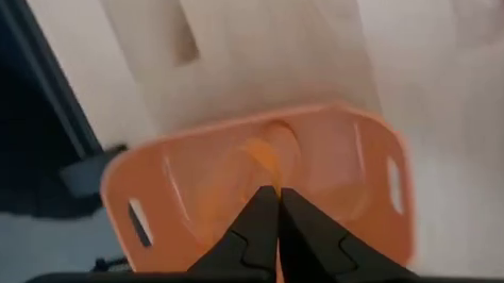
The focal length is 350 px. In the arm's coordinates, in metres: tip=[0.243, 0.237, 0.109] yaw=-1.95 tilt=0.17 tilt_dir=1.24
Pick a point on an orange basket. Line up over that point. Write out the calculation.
Orange basket: at (332, 173)
Going straight down, the gripper lands at: (295, 109)
Error right in the picture ≈ 0.026 m
Error up in the picture ≈ -0.043 m
Picture right, in the arm's axes = (cos(yaw), sin(yaw)) = (cos(-1.95), sin(-1.95)) = (-0.370, -0.929)
Picture up, in the arm's axes = (-sin(yaw), cos(yaw)) = (0.929, -0.370)
Move = error right × picture right + error up × picture up = 0.026 × (-0.370, -0.929) + (-0.043) × (0.929, -0.370) = (-0.050, -0.008) m
Goal = tip + move = (0.243, 0.237) + (-0.050, -0.008) = (0.193, 0.229) m
Distance to move = √((-0.050)² + (-0.008)²) = 0.051 m
Lined up to begin with (within 0.02 m)? 0.051 ≥ 0.02, so no
